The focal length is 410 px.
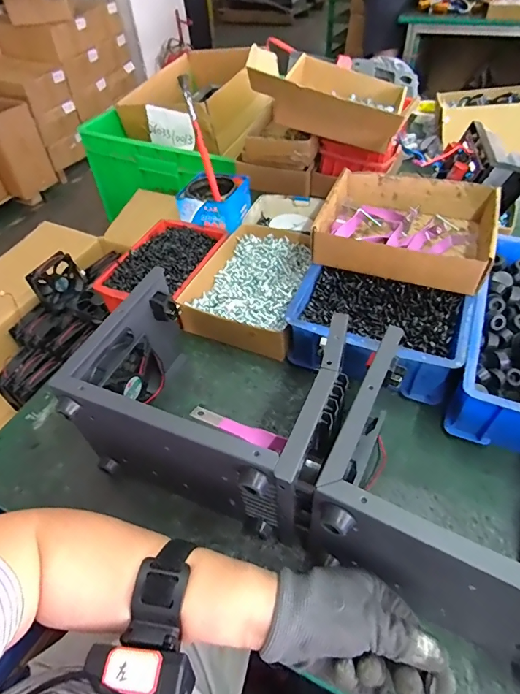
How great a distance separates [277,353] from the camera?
1.799ft

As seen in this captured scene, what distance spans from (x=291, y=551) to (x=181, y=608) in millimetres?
140

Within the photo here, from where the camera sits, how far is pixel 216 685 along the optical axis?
0.484 meters

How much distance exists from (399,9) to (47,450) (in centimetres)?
265.0

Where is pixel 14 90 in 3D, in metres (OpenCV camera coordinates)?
(-1.254, -1.310, 2.108)

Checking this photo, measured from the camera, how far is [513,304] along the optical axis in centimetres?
51.7

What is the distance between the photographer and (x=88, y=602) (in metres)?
0.285

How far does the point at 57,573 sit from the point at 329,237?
1.453ft

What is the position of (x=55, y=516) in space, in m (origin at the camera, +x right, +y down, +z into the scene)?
(-0.157, 0.130, 0.317)

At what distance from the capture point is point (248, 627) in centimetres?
28.5

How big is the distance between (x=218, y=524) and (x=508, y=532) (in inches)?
11.16

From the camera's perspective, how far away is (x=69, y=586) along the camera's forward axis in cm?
28.6

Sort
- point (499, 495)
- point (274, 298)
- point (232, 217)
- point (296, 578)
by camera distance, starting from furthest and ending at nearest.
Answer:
1. point (232, 217)
2. point (274, 298)
3. point (499, 495)
4. point (296, 578)

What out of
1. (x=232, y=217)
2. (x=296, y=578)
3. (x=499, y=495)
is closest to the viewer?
(x=296, y=578)

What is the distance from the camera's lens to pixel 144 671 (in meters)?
0.268

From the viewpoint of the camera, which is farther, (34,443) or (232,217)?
(232,217)

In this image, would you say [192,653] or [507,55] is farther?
[507,55]

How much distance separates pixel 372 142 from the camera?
72.4 cm

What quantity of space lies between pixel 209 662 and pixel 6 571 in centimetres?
33.1

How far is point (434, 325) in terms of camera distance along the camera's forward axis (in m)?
0.503

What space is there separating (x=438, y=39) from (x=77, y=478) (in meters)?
2.596

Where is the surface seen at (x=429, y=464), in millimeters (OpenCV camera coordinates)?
(187, 129, 456)

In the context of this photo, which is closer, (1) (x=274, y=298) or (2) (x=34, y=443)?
(2) (x=34, y=443)
